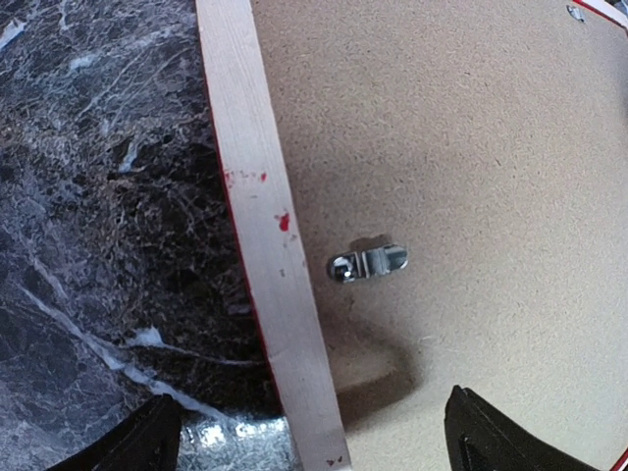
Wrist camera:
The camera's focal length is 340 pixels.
1. Tell me whether the spot at pixel 49,95 is closer to the camera than the spot at pixel 507,280.
A) No
B) Yes
B) Yes
2. From this vantage point, how far off is the metal turn clip seen at 367,262?
A) 0.053 m
B) 0.095 m
C) 0.029 m
B) 0.095 m
3. From the camera, how far is the spot at pixel 114,58?
A) 0.087 m
B) 0.009 m
C) 0.019 m
D) 0.040 m
A) 0.087 m
4. Depth of the spot at pixel 71,87 from the viewer?
A) 0.043 m
B) 0.084 m
C) 0.011 m
D) 0.022 m
B) 0.084 m
5. Looking at this photo, what's the depth of the spot at pixel 109,193?
A) 0.146 m
B) 0.089 m
B) 0.089 m
